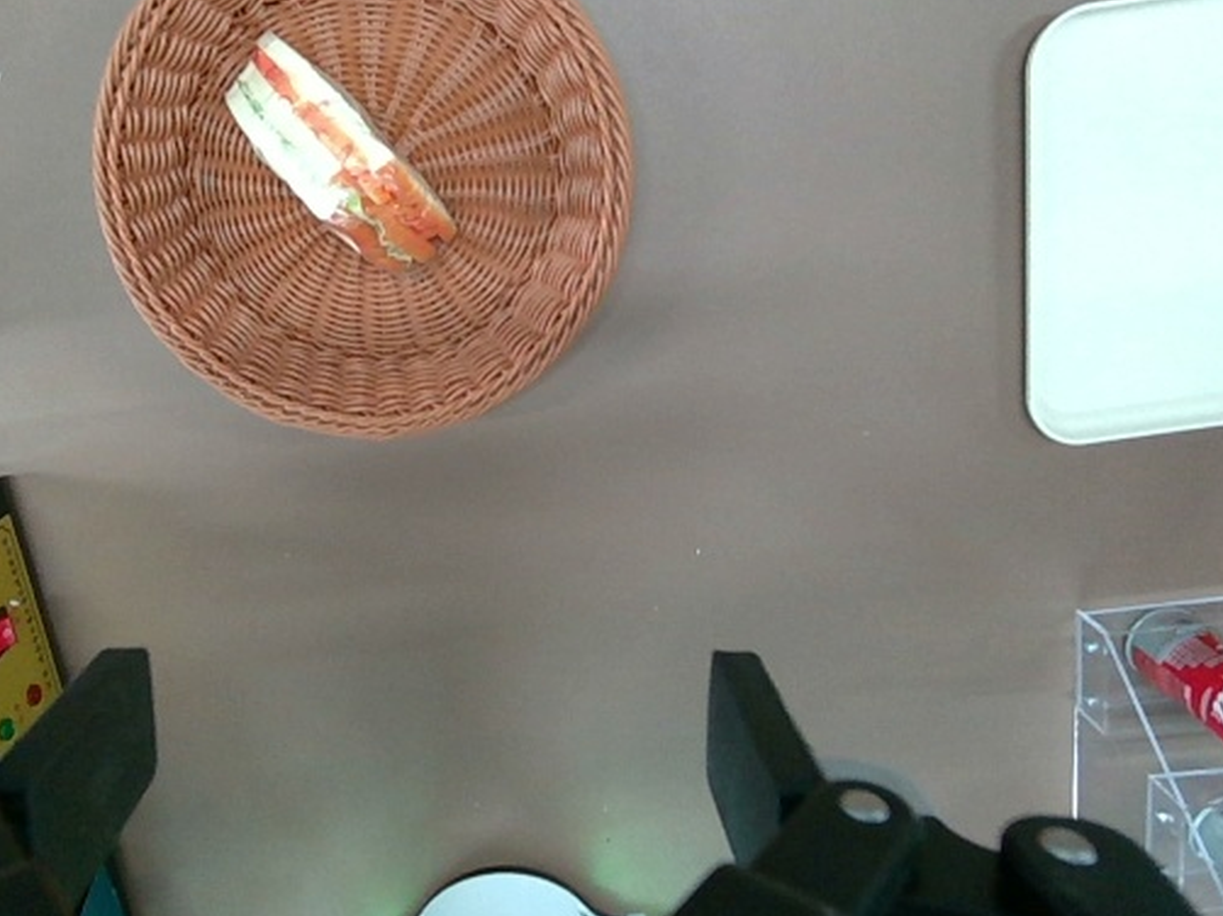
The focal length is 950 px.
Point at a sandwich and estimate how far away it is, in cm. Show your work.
Position in the image: (337, 157)
Edges: (246, 64), (427, 259)
Size in the image = √((427 - 246)² + (259 - 64)²) = 266 px
True size ≈ 14.7 cm
Depth = focal length × true size / size in the image = 950 × 14.7 / 266 = 52.5 cm
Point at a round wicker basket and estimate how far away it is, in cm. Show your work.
Position in the image: (213, 327)
Edges: (93, 164), (632, 164)
Size in the image = 632 - 93 = 539 px
True size ≈ 29.2 cm
Depth = focal length × true size / size in the image = 950 × 29.2 / 539 = 51.5 cm
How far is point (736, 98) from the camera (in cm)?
55.3
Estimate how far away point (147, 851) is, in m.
0.697
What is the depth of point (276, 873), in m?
0.699
